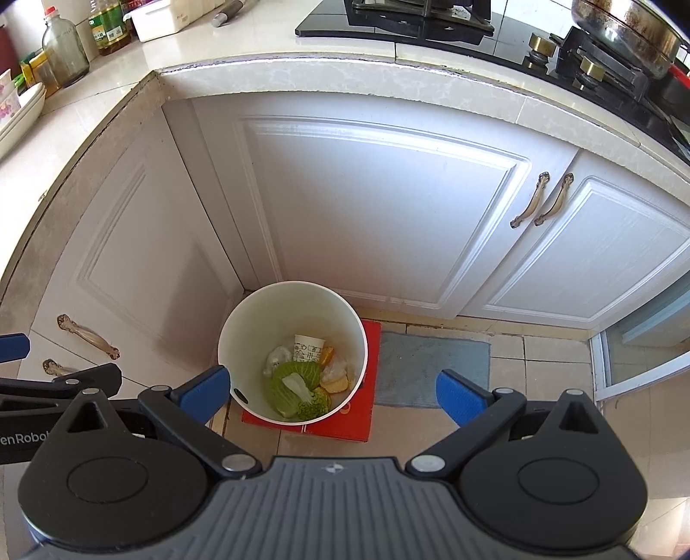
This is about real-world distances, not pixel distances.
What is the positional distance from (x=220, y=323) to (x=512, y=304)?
811 mm

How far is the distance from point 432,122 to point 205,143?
36.0 cm

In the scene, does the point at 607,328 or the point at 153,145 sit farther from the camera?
the point at 607,328

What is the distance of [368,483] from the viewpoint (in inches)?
2.00

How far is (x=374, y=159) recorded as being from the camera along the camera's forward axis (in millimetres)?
457

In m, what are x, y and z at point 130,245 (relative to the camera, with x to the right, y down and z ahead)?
(-0.311, -0.077, 0.412)

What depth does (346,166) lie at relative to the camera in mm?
481

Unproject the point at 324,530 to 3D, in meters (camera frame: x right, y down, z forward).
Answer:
(-0.002, 0.036, 0.040)

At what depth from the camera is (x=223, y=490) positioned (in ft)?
0.154

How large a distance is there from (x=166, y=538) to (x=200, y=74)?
0.424 metres

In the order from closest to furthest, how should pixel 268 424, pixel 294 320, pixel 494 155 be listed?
pixel 494 155 → pixel 294 320 → pixel 268 424

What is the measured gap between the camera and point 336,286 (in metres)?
0.866

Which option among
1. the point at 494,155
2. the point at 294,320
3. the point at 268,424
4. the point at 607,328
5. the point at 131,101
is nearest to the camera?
the point at 131,101

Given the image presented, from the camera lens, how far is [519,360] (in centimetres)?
96.5

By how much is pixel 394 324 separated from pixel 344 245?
0.425 m

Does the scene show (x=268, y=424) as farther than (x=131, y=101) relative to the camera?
Yes

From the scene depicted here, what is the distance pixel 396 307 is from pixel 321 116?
2.051ft

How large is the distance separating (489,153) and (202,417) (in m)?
0.471

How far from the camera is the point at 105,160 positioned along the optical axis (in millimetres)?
256

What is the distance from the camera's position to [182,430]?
0.065 m

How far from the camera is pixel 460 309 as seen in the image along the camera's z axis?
864 mm

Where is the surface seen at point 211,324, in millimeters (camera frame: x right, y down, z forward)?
(-307, 70, 757)

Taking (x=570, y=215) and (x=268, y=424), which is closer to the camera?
(x=570, y=215)
